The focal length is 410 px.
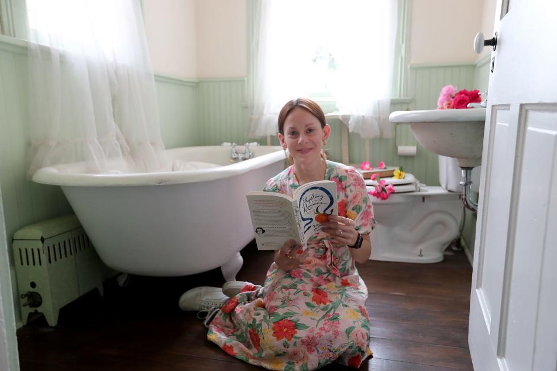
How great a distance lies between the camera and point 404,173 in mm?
2431

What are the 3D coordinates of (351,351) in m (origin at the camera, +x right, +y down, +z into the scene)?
(0.23, 0.52, 1.28)

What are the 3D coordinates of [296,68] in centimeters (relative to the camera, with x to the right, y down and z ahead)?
(13, -84, 291)

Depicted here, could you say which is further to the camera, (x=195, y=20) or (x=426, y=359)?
(x=195, y=20)

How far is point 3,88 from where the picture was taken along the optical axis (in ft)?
5.12

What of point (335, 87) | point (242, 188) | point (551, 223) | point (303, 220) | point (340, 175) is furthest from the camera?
point (335, 87)

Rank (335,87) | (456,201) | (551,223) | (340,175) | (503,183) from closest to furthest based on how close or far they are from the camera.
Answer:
1. (551,223)
2. (503,183)
3. (340,175)
4. (456,201)
5. (335,87)

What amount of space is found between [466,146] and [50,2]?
5.70ft

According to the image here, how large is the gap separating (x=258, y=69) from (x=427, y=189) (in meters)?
1.44

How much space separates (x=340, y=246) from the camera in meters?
1.43

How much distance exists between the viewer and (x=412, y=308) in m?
1.70

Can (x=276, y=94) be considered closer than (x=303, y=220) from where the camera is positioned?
No

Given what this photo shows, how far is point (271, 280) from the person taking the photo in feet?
4.83

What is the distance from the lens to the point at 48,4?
1654 millimetres

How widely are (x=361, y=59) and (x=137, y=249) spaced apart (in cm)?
195

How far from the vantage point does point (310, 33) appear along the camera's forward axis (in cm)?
295

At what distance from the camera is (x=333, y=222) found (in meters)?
1.22

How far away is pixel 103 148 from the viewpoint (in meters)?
1.85

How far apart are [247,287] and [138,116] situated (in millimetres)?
999

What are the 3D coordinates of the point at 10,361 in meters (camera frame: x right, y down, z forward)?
(-0.46, 0.30, 0.70)

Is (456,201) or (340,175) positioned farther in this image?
(456,201)

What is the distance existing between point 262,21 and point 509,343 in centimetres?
259

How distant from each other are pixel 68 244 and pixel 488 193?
156 cm
